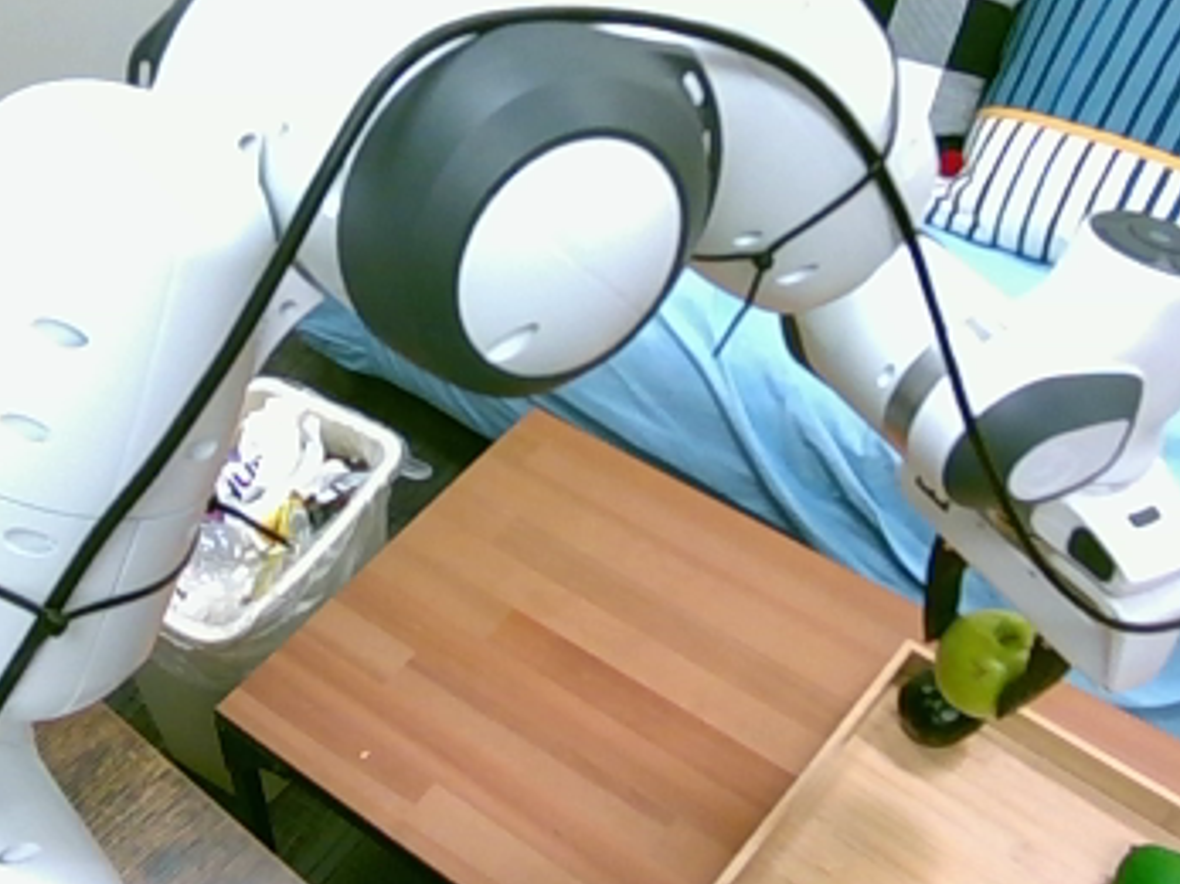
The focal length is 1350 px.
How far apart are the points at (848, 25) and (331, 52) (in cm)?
18.9
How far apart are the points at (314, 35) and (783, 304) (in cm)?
22.6
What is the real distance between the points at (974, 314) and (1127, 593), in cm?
18.9
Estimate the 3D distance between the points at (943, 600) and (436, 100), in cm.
66.6
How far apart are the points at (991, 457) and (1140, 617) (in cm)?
16.3
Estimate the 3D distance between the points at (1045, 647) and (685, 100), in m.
0.553
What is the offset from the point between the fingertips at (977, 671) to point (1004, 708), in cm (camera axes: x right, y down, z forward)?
0.3, 1.9, -3.4
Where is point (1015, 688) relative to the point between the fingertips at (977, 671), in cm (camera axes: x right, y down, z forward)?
0.3, 0.4, -4.9
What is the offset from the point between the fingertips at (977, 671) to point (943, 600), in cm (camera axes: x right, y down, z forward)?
-2.5, -4.8, -0.5
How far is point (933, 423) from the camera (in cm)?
66.3
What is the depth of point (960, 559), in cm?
86.9
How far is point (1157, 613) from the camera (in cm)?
73.2
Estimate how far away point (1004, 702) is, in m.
0.867
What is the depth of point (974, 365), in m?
0.651
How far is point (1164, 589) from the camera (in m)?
0.732
